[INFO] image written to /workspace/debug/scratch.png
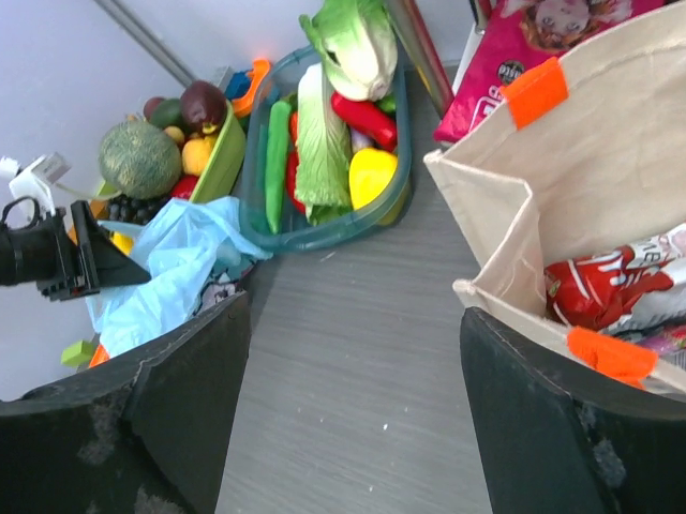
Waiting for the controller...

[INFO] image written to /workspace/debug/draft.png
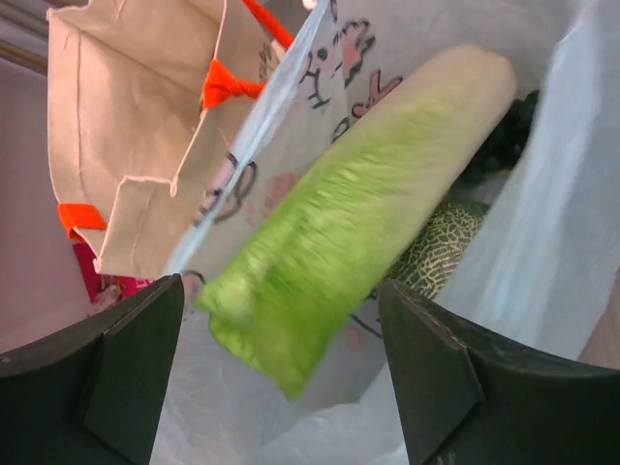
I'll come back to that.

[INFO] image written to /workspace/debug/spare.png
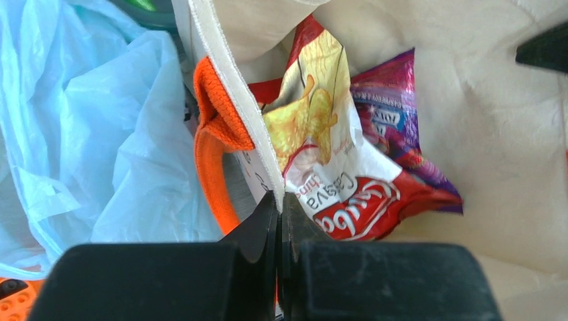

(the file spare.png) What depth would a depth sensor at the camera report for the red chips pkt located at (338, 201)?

From the lens, the red chips pkt located at (338, 201) is about 11.8 inches away.

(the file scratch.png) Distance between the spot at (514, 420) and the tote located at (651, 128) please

The direct distance between the spot at (514, 420) and the tote located at (651, 128) works out to 12.9 inches.

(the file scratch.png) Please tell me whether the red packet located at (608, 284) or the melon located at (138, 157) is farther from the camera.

Seen from the camera, of the red packet located at (608, 284) and the melon located at (138, 157) the further one is the melon.

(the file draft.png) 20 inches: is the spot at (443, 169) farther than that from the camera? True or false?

False

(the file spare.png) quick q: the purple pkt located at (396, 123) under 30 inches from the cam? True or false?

True

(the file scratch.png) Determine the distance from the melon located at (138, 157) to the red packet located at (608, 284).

The distance from the melon located at (138, 157) to the red packet located at (608, 284) is 24.6 inches.

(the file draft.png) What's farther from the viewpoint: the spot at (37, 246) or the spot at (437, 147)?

Of the spot at (37, 246) and the spot at (437, 147), the one with the larger depth is the spot at (37, 246).

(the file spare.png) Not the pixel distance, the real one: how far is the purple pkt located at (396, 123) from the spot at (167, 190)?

The estimated distance from the spot at (167, 190) to the purple pkt located at (396, 123) is 7.9 inches.

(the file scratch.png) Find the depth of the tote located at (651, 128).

The picture puts the tote located at (651, 128) at a depth of 13.0 inches.

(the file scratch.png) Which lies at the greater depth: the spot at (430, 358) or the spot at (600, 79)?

Of the spot at (430, 358) and the spot at (600, 79), the one with the larger depth is the spot at (430, 358).

